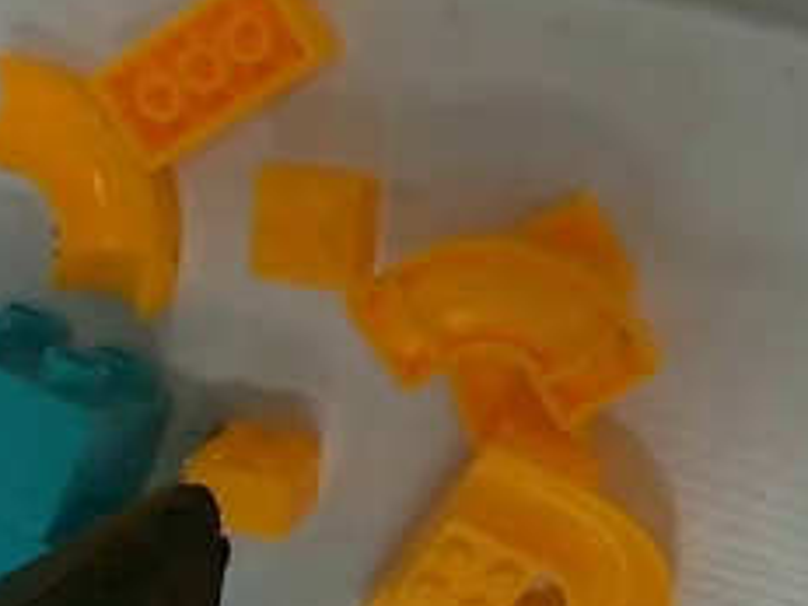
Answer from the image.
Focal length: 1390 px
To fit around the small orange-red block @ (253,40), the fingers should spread 1.7 centimeters.
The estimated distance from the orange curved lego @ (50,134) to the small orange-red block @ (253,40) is 3.6 centimeters.
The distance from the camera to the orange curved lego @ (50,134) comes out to 20.4 centimeters.
